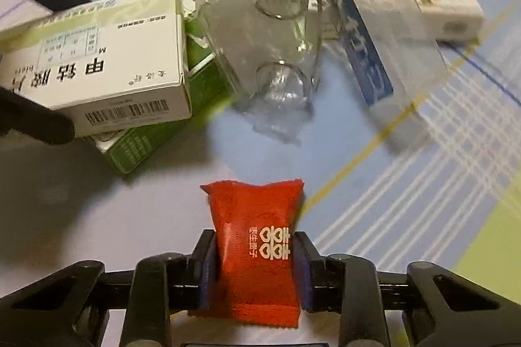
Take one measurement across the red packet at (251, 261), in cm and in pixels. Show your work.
Real span ≈ 5.4 cm
Edges: (251, 322), (252, 185)
Span in the image = √((252 - 251)² + (322 - 185)²) = 137 px
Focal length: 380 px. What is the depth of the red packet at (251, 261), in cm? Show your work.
Distance = focal length × real span / span in the image = 380 × 5.4 / 137 = 15.0 cm
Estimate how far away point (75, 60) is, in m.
0.149
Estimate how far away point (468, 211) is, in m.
0.166
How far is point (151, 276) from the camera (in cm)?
8.0
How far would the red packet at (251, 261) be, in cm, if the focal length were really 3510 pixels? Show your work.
Distance = focal length × real span / span in the image = 3510 × 5.4 / 137 = 138.4 cm
